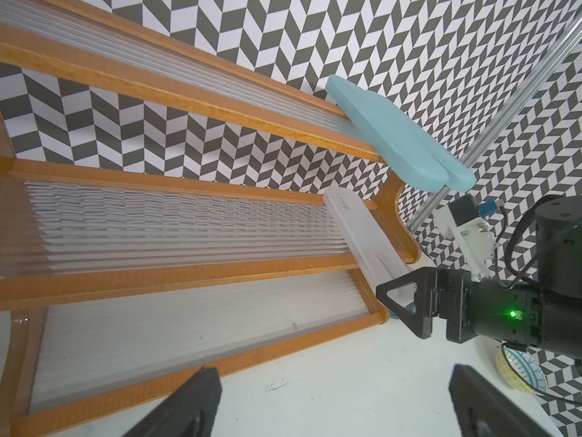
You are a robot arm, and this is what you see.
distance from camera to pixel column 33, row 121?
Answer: I'd estimate 32.4 cm.
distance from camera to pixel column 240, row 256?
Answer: I'd estimate 27.5 cm.
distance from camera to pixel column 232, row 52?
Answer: I'd estimate 33.7 cm.
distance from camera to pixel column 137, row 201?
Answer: I'd estimate 27.6 cm.
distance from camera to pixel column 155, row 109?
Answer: I'd estimate 35.2 cm.
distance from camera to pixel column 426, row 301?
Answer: I'd estimate 23.2 cm.
